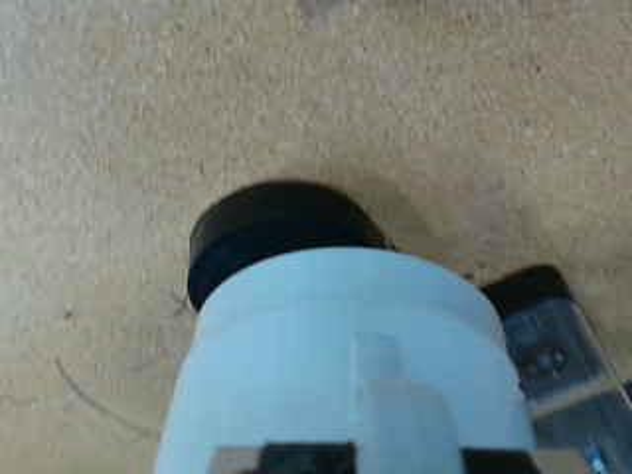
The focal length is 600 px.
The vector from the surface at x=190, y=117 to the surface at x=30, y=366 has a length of 0.25 meters.
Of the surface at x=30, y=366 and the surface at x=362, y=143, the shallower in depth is the surface at x=362, y=143.
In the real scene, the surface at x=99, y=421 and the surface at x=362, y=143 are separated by 0.34 meters, point to point.
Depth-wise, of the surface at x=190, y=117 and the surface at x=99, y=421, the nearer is the surface at x=190, y=117.
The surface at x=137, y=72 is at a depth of 0.29 meters.
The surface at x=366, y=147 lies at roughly 0.33 meters from the camera.
